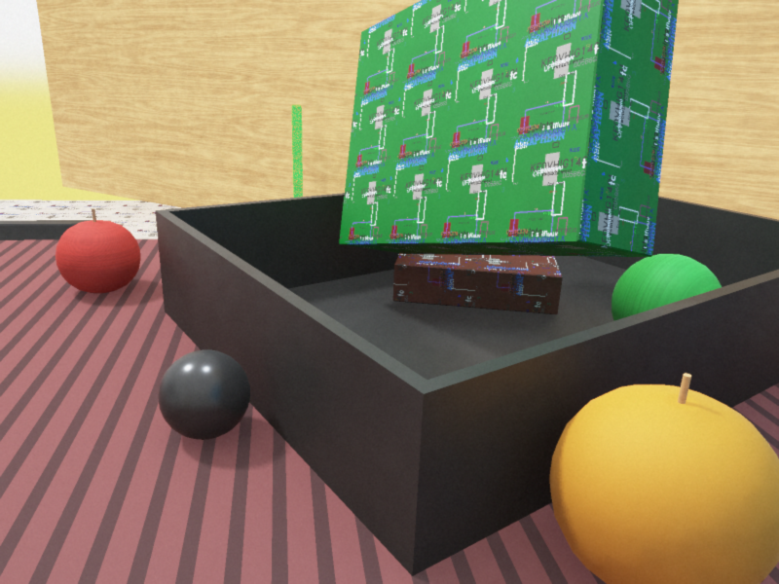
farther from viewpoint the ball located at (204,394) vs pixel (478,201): Pixel (478,201)
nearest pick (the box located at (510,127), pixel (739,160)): The box located at (510,127)
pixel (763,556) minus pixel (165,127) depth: -414.8 cm
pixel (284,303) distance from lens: 27.7 cm
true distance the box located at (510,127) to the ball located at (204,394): 20.4 cm
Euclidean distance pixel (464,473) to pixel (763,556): 9.5 cm
